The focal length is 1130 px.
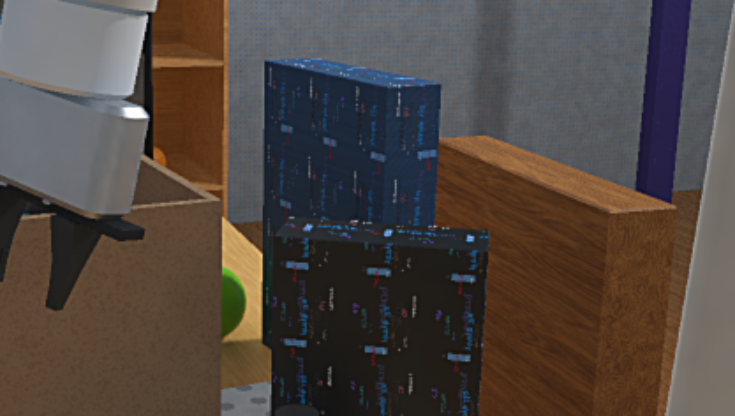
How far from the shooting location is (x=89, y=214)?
536 mm

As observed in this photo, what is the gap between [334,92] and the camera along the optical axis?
97.6cm

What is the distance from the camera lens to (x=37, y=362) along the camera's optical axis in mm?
761

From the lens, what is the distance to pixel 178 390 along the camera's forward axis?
0.821 m

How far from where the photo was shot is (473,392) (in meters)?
0.803

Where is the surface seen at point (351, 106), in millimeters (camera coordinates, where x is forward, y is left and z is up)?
(956, 14, 86)

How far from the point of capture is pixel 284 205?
1.067 meters

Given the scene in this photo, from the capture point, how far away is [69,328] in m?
0.767

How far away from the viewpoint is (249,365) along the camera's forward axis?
1079 mm
